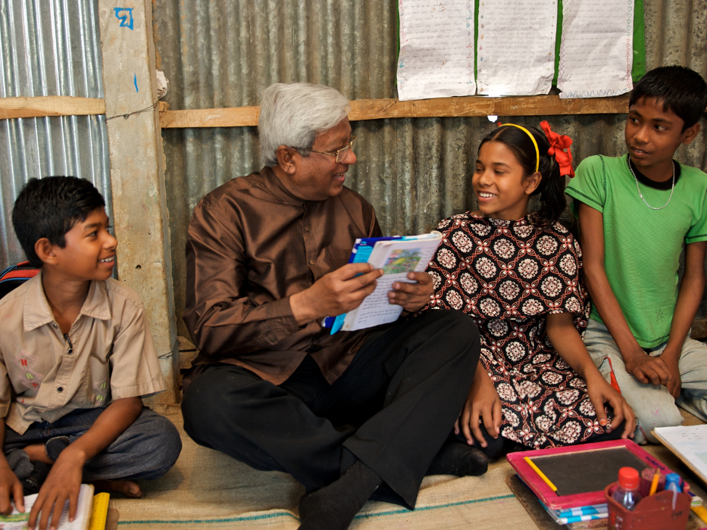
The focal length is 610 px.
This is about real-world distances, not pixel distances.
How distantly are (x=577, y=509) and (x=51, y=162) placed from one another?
269cm

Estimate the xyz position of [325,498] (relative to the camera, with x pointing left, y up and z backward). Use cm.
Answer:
(9, -74, -192)

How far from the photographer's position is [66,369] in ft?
7.03

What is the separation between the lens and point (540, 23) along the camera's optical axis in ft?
10.6

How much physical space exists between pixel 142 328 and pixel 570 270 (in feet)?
6.01

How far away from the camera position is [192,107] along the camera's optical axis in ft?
9.95

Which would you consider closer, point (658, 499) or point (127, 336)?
point (658, 499)

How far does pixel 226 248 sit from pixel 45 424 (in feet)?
3.06

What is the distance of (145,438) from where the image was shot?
2.17m

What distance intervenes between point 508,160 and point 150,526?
199 centimetres

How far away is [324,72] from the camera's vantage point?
10.3 ft

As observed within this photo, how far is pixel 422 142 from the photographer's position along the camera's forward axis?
3.28 metres

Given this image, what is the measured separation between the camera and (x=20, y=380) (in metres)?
2.11

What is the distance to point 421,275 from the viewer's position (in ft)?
7.39

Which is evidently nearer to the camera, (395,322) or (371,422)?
(371,422)

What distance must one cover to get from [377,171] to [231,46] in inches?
38.9

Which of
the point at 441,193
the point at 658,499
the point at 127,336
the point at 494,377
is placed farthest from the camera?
the point at 441,193

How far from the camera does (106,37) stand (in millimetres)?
2733

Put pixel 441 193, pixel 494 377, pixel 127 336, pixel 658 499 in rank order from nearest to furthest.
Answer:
1. pixel 658 499
2. pixel 127 336
3. pixel 494 377
4. pixel 441 193

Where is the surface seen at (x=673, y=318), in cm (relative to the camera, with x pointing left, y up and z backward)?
(-151, -25, -297)

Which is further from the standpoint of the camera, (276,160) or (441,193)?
(441,193)

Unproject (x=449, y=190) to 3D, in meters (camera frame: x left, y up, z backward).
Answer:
(-0.53, 0.41, -3.37)

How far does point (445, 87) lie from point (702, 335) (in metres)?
2.20
